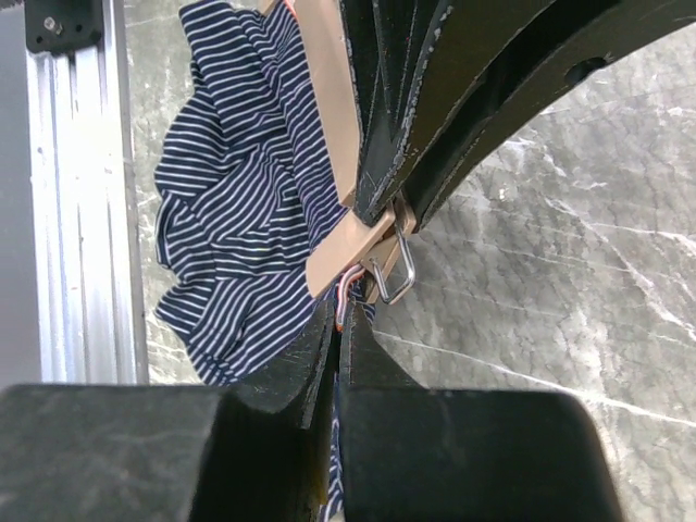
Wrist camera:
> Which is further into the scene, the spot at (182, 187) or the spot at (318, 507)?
The spot at (182, 187).
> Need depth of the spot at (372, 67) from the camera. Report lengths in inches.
~5.3 inches.
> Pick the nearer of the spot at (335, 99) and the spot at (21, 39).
The spot at (335, 99).
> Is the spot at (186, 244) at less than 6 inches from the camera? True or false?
False.
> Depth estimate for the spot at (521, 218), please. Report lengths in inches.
~10.8 inches.
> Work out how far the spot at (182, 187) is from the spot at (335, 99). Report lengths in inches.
~6.1 inches.
